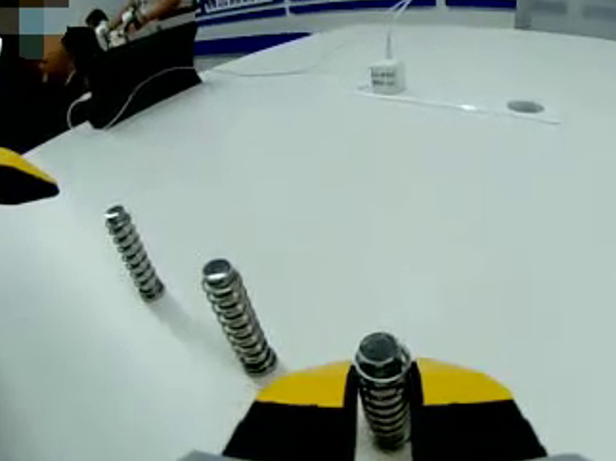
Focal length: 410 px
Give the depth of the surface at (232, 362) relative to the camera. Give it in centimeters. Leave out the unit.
18.2
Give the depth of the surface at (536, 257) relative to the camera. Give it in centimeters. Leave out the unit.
19.5
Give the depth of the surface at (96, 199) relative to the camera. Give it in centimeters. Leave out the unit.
36.3
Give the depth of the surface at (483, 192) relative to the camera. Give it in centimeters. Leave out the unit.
25.7
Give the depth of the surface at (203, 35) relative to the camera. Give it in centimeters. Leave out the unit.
360.2
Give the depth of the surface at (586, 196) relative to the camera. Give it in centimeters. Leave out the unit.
22.5
